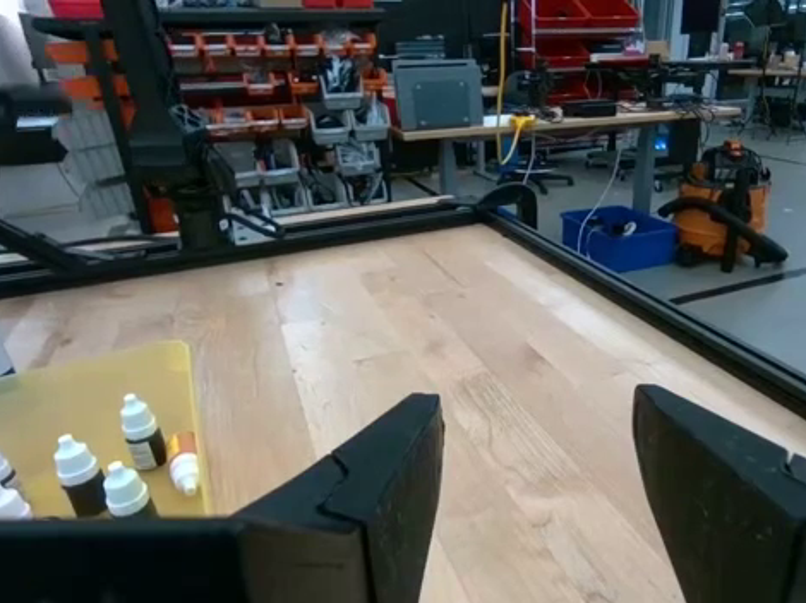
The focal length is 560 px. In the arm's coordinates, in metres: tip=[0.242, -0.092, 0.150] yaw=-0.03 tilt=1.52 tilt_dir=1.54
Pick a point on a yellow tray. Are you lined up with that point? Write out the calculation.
Yellow tray: pixel (21, 410)
Spot straight below the gripper: below the picture
Gap right in the picture ≈ -0.280 m
Gap up in the picture ≈ 0.172 m
Picture right, in the arm's axes = (cos(yaw), sin(yaw)) = (cos(-0.03), sin(-0.03)) = (1.000, -0.030)
Picture up, in the arm's axes = (-sin(yaw), cos(yaw)) = (0.030, 1.000)
Move = gap right × picture right + gap up × picture up = -0.280 × (1.000, -0.030) + 0.172 × (0.030, 1.000) = (-0.275, 0.180) m
Goal = tip + move = (0.242, -0.092) + (-0.275, 0.180) = (-0.033, 0.088) m
Length of the move = √((-0.275)² + 0.180²) = 0.329 m
Lined up (within 0.02 m)? 0.329 ≥ 0.02, so no
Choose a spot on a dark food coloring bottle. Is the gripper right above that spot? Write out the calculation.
Dark food coloring bottle: pixel (146, 442)
Spot straight below the gripper: below the picture
Gap right in the picture ≈ -0.210 m
Gap up in the picture ≈ 0.166 m
Picture right, in the arm's axes = (cos(yaw), sin(yaw)) = (cos(-0.03), sin(-0.03)) = (1.000, -0.030)
Picture up, in the arm's axes = (-sin(yaw), cos(yaw)) = (0.030, 1.000)
Move = gap right × picture right + gap up × picture up = -0.210 × (1.000, -0.030) + 0.166 × (0.030, 1.000) = (-0.205, 0.172) m
Goal = tip + move = (0.242, -0.092) + (-0.205, 0.172) = (0.037, 0.080) m
Length of the move = √((-0.205)² + 0.172²) = 0.268 m
Lined up (within 0.02 m)? 0.268 ≥ 0.02, so no
